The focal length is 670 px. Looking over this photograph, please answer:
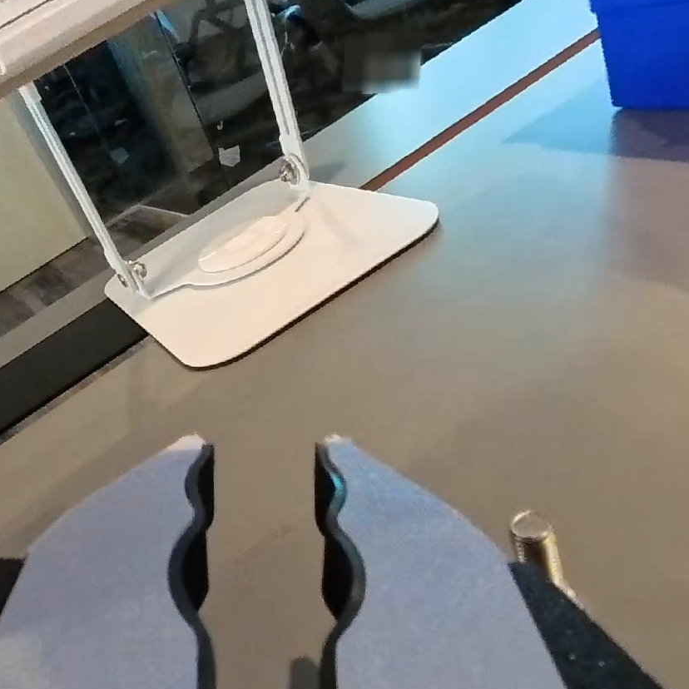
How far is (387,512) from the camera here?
0.339 feet

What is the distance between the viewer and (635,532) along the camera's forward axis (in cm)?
18.9

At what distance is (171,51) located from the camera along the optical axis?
142.47 inches

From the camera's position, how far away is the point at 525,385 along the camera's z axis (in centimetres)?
25.9

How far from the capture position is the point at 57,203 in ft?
12.075

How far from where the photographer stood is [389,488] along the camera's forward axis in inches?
4.32

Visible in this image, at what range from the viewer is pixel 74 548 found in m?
0.088
